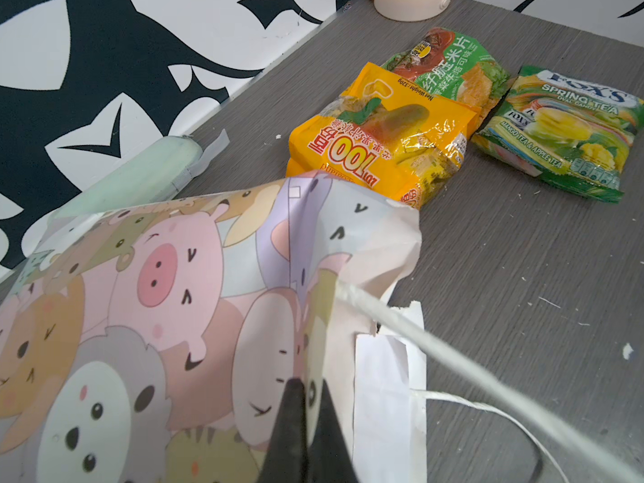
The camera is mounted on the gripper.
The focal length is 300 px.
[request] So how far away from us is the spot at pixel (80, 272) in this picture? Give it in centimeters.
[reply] 17.3
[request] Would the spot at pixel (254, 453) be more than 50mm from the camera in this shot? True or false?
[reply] true
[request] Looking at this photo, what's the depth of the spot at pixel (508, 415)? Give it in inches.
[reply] 9.6
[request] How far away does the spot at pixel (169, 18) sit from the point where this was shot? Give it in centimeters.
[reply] 34.5
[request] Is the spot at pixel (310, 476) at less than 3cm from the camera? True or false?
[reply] false
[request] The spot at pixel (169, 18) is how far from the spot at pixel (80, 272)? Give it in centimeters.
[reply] 32.4
